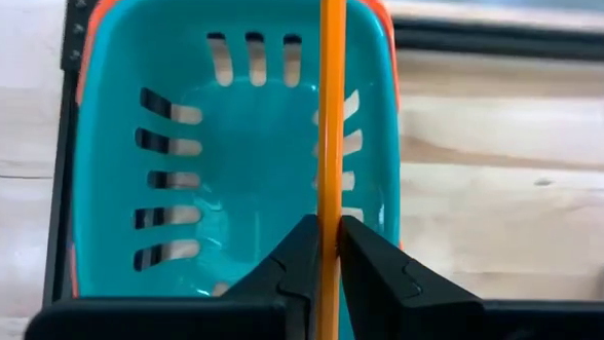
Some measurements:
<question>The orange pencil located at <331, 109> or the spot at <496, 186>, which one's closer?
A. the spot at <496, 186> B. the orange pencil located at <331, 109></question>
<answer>B.</answer>
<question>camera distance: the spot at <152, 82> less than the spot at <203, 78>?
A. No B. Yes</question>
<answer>B.</answer>
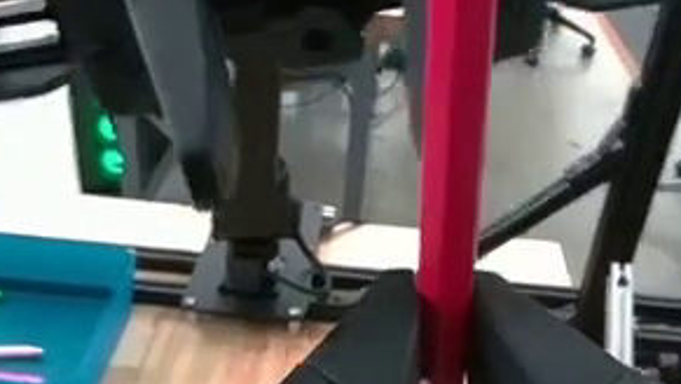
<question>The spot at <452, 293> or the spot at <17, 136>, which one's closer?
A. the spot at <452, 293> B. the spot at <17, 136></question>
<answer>A.</answer>
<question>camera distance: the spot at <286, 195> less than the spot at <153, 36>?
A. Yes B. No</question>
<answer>B.</answer>
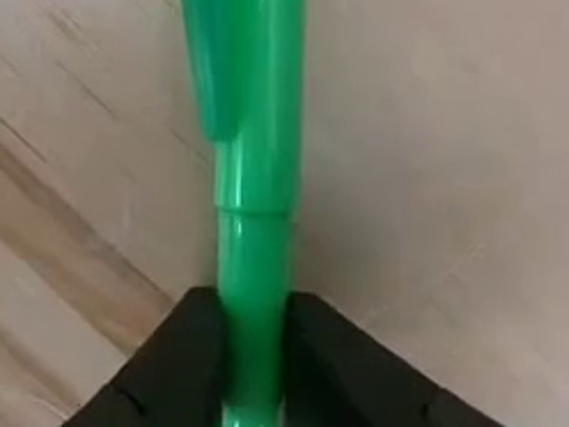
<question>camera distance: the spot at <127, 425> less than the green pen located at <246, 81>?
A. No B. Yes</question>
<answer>B.</answer>
